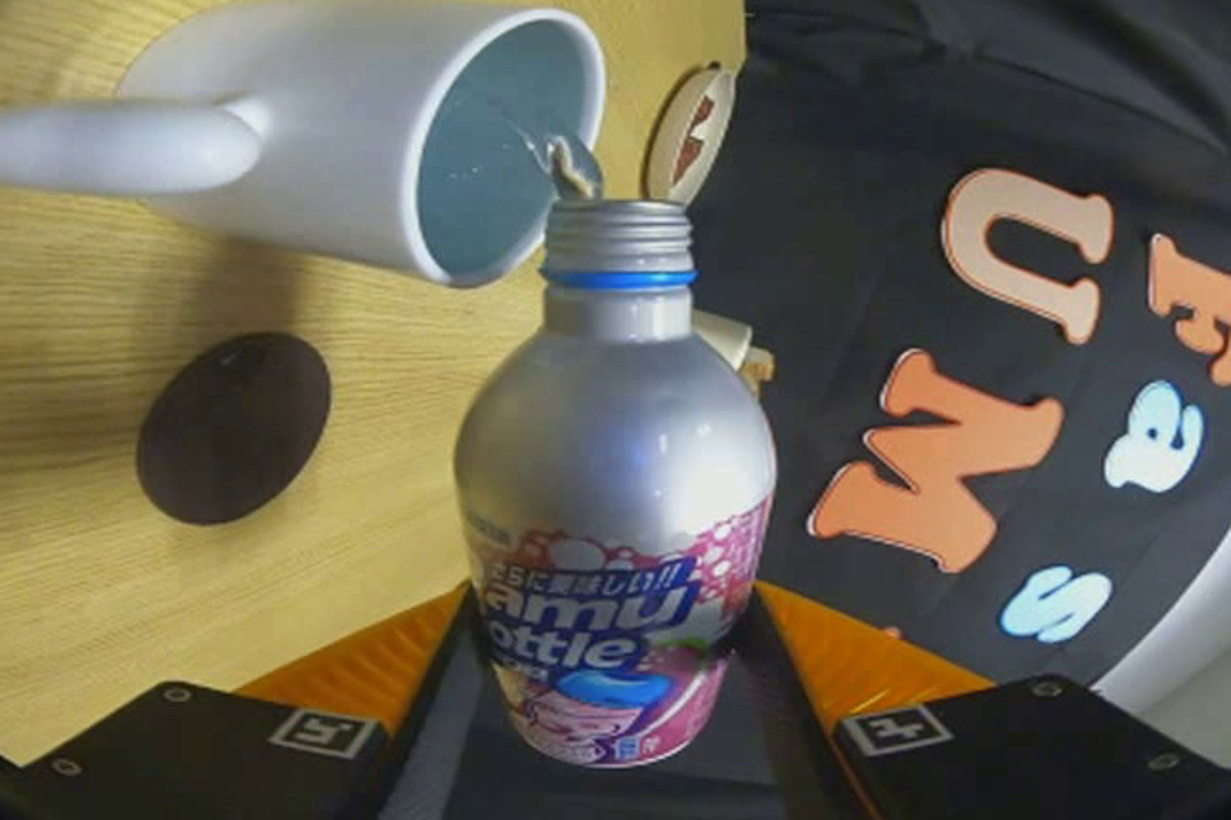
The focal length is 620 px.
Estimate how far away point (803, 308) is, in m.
0.679
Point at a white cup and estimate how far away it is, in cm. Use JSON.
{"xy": [396, 174], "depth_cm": 9.0}
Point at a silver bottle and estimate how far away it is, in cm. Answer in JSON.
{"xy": [618, 442], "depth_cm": 10.1}
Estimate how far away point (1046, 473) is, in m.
0.629
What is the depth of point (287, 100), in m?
0.089
